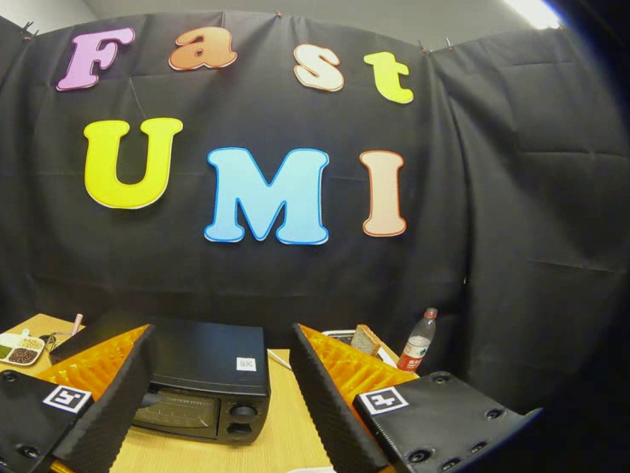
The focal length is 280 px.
1. What's the z-distance of the bottle at x=417, y=339 from the camera? Give it in metres. Just the number.
0.536
2. Tell me how far into the scene the point at x=185, y=260 sits, measured from the camera. Give it in metres. Just the number.
0.665
3. Is the separation between the point at x=429, y=267 and the camera under 1 metre? True or false?
true
4. How much distance separates the camera from the point at x=325, y=329? Give it in metres. Just the number.
0.796
